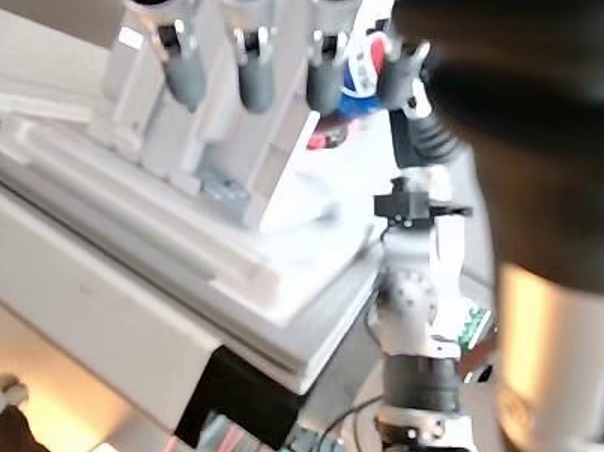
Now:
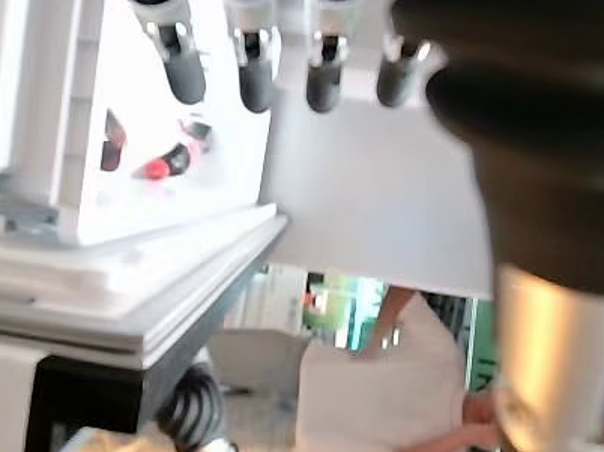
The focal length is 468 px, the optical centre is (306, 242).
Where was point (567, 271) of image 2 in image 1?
on the gripper
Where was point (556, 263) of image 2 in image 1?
on the gripper
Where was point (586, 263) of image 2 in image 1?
on the gripper
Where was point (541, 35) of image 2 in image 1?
on the gripper
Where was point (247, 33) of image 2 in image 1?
on the gripper
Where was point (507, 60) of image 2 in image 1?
on the gripper
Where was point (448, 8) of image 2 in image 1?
on the gripper
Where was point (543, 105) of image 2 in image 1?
on the gripper
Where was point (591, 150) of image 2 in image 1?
on the gripper
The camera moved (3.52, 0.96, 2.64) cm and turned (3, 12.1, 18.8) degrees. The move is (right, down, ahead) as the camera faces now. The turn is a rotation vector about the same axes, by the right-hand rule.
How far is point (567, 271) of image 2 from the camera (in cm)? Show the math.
Match in image 1: it moves with the camera, so can't triangulate
Depth by eye ≈ 7.0 cm
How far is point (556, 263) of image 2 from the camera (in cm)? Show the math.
Match in image 1: it moves with the camera, so can't triangulate
Depth by eye ≈ 7.1 cm
